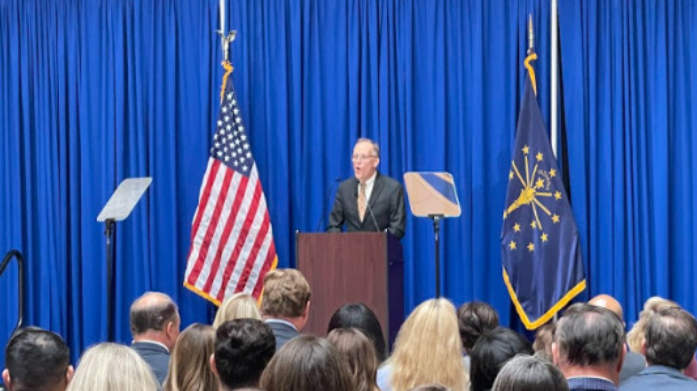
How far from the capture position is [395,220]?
9.29 m

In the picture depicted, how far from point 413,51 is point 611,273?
2.19 meters

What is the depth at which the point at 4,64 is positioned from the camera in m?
10.9

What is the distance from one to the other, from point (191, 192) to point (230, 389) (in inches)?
259

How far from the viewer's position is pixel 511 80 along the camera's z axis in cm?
997

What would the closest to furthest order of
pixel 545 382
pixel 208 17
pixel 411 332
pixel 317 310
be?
1. pixel 545 382
2. pixel 411 332
3. pixel 317 310
4. pixel 208 17

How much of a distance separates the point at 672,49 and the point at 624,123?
2.06 feet

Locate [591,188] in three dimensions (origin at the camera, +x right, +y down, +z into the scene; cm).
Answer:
(173, -5, 981)

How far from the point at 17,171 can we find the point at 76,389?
24.5 ft

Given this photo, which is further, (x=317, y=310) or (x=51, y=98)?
(x=51, y=98)

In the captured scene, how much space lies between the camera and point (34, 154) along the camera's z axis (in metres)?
10.9

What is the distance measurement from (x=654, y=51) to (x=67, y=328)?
16.2 feet

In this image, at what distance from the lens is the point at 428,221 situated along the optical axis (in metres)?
10.2

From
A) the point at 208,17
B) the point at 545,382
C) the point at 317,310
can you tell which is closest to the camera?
the point at 545,382

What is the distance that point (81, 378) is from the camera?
12.0 ft

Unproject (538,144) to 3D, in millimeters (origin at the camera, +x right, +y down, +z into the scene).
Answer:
(1310, -352, 9517)

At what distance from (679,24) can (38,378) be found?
6.61m

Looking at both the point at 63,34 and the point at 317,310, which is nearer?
the point at 317,310

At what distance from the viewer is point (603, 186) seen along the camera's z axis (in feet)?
32.2

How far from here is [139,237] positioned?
10743mm

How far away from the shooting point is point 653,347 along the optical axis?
4639 mm

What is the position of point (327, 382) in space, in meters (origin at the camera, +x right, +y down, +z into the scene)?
(-0.05, 0.48, 3.51)

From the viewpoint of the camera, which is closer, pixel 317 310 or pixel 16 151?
pixel 317 310
